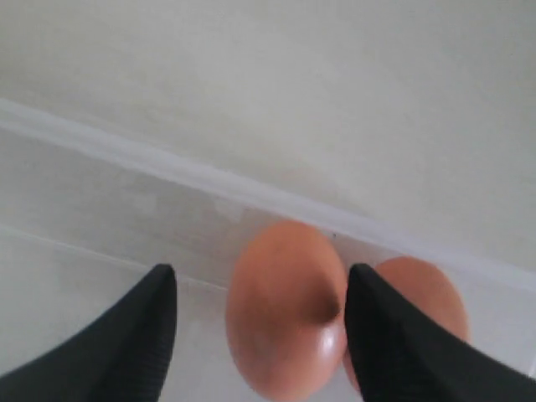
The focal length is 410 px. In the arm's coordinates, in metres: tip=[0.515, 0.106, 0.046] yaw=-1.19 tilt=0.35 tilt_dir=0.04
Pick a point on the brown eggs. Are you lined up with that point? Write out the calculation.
Brown eggs: pixel (280, 318)
Where the gripper would land: (262, 288)
Gap right in the image ~ 0.004 m
Gap up in the image ~ -0.008 m
Image right, in the arm's axes = (cos(yaw), sin(yaw)) = (cos(-1.19), sin(-1.19)) = (0.372, -0.928)
Image up, in the arm's axes = (-sin(yaw), cos(yaw)) = (0.928, 0.372)
Move = gap right * image right + gap up * image up = 0.004 * (0.372, -0.928) + (-0.008) * (0.928, 0.372) = (-0.006, -0.007) m
New position = tip + move = (0.515, 0.106) + (-0.006, -0.007) = (0.509, 0.099) m
Distance to move = sqrt((-0.006)**2 + (-0.007)**2) = 0.009 m
Lined up (within 0.02 m)? 0.009 < 0.02, so yes
